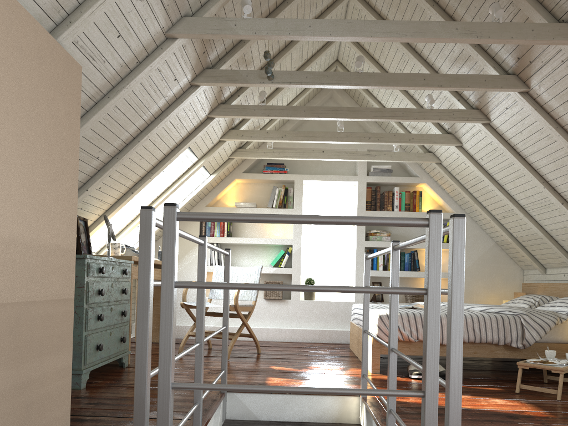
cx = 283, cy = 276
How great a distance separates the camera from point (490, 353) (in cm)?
352

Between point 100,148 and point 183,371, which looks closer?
point 100,148

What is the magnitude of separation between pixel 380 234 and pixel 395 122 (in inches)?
46.4

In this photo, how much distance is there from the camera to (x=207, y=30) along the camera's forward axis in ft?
8.04

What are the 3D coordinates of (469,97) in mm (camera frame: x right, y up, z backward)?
(1367, 1320, -3595)

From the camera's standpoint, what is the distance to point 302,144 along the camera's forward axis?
5381 millimetres

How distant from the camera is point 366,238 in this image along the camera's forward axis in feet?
18.2

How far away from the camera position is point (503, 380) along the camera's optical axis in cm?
342

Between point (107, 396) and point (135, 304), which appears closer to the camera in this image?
point (107, 396)

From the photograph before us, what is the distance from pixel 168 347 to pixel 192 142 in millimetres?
2869

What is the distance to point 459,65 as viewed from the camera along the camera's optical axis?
3.40 metres

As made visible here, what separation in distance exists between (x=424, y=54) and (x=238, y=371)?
2702 mm

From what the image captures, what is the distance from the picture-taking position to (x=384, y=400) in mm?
2148

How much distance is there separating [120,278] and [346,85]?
1953mm

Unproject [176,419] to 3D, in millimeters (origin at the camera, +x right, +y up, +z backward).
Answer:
(-493, -655, -2231)

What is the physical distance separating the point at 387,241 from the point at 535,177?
1889mm

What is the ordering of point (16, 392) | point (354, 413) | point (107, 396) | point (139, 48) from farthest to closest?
point (354, 413), point (107, 396), point (139, 48), point (16, 392)

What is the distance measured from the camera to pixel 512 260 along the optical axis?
532 centimetres

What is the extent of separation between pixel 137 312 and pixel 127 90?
1.73 metres

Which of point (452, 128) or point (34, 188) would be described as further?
point (452, 128)

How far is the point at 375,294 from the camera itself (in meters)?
5.27

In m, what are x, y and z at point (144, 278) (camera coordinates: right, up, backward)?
(-0.36, 0.00, -1.26)

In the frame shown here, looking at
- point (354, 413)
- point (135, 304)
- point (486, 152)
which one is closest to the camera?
point (354, 413)
